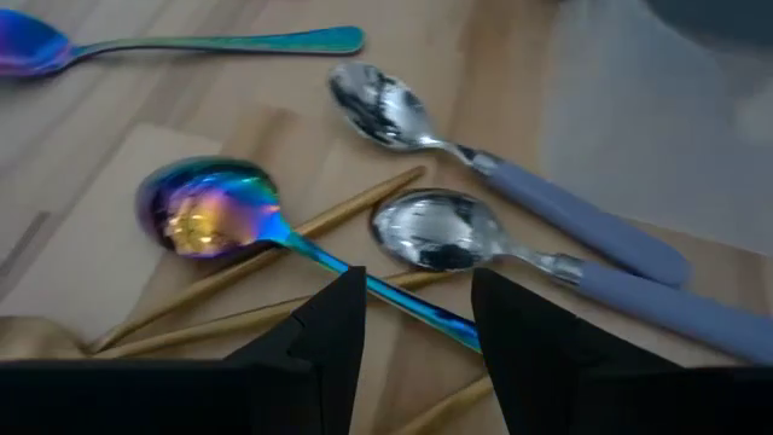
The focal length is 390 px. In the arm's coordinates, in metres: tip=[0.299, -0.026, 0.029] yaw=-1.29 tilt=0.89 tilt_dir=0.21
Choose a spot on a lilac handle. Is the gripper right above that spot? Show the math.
Lilac handle: at (733, 330)
Where the gripper would land: (408, 327)
Gap right in the picture ≈ 0.120 m
Gap up in the picture ≈ -0.001 m
Picture right, in the arm's axes = (cos(yaw), sin(yaw)) = (cos(-1.29), sin(-1.29)) = (0.277, -0.961)
Picture up, in the arm's axes = (-sin(yaw), cos(yaw)) = (0.961, 0.277)
Move = gap right * picture right + gap up * picture up = 0.120 * (0.277, -0.961) + (-0.001) * (0.961, 0.277) = (0.032, -0.116) m
Goal = tip + move = (0.299, -0.026) + (0.032, -0.116) = (0.331, -0.142) m
Length of the move = sqrt(0.032^2 + (-0.116)^2) = 0.120 m
Lined up (within 0.02 m)? 0.120 >= 0.02, so no
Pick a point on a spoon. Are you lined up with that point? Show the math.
Spoon: at (382, 108)
Where the gripper would land: (408, 327)
Gap right in the picture ≈ -0.012 m
Gap up in the picture ≈ 0.090 m
Picture right, in the arm's axes = (cos(yaw), sin(yaw)) = (cos(-1.29), sin(-1.29)) = (0.277, -0.961)
Picture up, in the arm's axes = (-sin(yaw), cos(yaw)) = (0.961, 0.277)
Move = gap right * picture right + gap up * picture up = -0.012 * (0.277, -0.961) + 0.090 * (0.961, 0.277) = (0.083, 0.036) m
Goal = tip + move = (0.299, -0.026) + (0.083, 0.036) = (0.382, 0.010) m
Length of the move = sqrt(0.083^2 + 0.036^2) = 0.090 m
Lined up (within 0.02 m)? 0.090 >= 0.02, so no
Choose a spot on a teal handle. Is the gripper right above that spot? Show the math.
Teal handle: at (336, 40)
Where the gripper would land: (408, 327)
Gap right in the picture ≈ -0.035 m
Gap up in the picture ≈ 0.145 m
Picture right, in the arm's axes = (cos(yaw), sin(yaw)) = (cos(-1.29), sin(-1.29)) = (0.277, -0.961)
Picture up, in the arm's axes = (-sin(yaw), cos(yaw)) = (0.961, 0.277)
Move = gap right * picture right + gap up * picture up = -0.035 * (0.277, -0.961) + 0.145 * (0.961, 0.277) = (0.130, 0.074) m
Goal = tip + move = (0.299, -0.026) + (0.130, 0.074) = (0.429, 0.048) m
Length of the move = sqrt(0.130^2 + 0.074^2) = 0.150 m
Lined up (within 0.02 m)? 0.150 >= 0.02, so no
